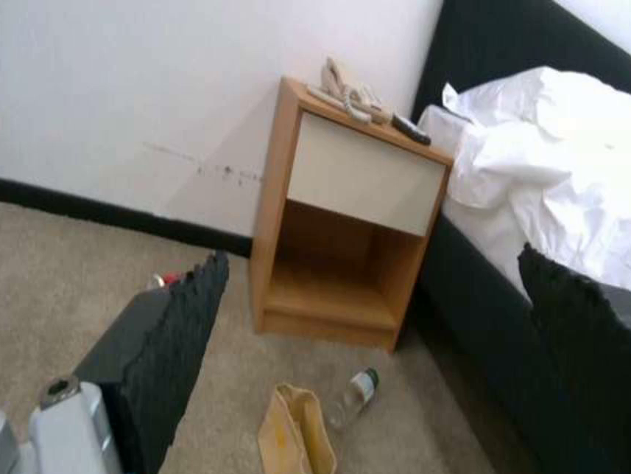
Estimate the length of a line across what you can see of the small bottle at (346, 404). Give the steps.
Physical span ≈ 15.8 cm
Edge pixels: (329, 424), (376, 372)
Span in the image = sqrt((376 - 329)^2 + (424 - 372)^2) = 70 px
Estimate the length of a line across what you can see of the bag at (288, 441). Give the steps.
Physical span ≈ 13.1 cm
Edge pixels: (259, 446), (327, 436)
Span in the image = sqrt((327 - 259)^2 + (446 - 436)^2) = 69 px
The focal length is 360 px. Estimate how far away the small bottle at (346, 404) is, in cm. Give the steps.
Distance = focal length * physical span / span in the image = 360 * 15.8 / 70 = 81.3 cm
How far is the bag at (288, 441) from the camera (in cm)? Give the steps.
Distance = focal length * physical span / span in the image = 360 * 13.1 / 69 = 68.3 cm
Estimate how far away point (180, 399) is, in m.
0.092
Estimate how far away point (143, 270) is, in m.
0.931
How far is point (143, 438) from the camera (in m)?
0.074
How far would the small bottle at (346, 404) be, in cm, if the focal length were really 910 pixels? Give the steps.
Distance = focal length * physical span / span in the image = 910 * 15.8 / 70 = 205.4 cm
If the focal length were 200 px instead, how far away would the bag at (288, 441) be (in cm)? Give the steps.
Distance = focal length * physical span / span in the image = 200 * 13.1 / 69 = 38.0 cm
